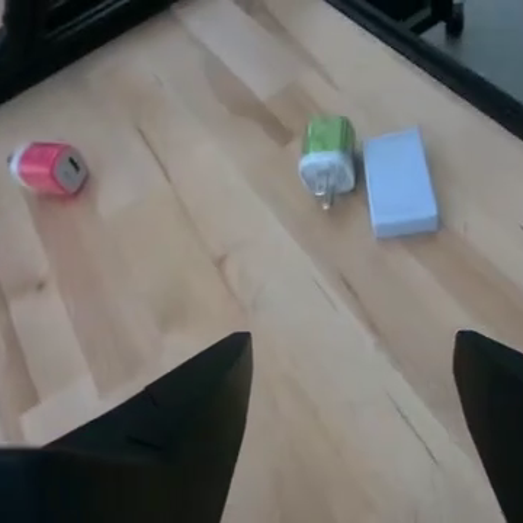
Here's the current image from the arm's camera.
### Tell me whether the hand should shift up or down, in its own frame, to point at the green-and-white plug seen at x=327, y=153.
up

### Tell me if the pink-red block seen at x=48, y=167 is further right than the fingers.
no

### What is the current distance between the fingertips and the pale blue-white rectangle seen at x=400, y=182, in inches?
~6.1 inches

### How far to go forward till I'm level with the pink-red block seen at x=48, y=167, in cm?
~20.2 centimetres

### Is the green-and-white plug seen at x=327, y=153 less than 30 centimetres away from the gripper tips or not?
yes

